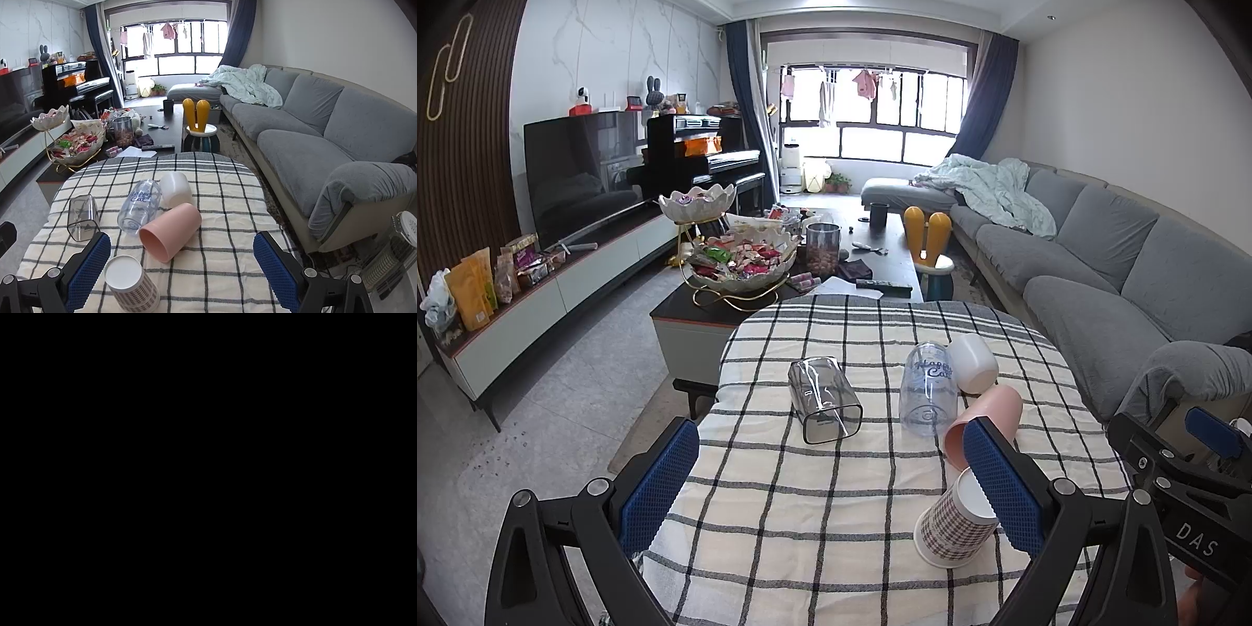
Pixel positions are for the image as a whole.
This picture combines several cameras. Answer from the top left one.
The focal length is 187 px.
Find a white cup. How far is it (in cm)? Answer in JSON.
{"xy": [175, 188], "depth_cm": 41.3}
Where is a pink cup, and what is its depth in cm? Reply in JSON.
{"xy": [171, 231], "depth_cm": 30.6}
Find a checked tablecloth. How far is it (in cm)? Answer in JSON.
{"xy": [209, 279], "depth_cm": 29.0}
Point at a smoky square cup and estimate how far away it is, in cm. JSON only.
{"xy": [82, 217], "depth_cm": 33.8}
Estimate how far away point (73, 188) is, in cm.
51.0
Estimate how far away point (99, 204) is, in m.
0.45
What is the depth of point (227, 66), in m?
2.52
